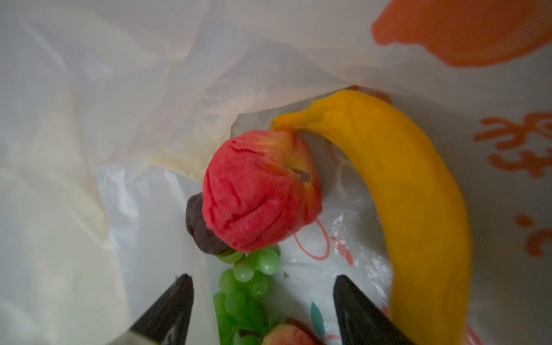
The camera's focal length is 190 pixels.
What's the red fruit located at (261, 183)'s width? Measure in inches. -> 2.8 inches
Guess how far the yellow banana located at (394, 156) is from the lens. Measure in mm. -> 78 millimetres
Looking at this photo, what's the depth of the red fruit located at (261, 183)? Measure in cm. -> 9.5 centimetres
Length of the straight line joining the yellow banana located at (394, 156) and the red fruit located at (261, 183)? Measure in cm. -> 5.8 centimetres
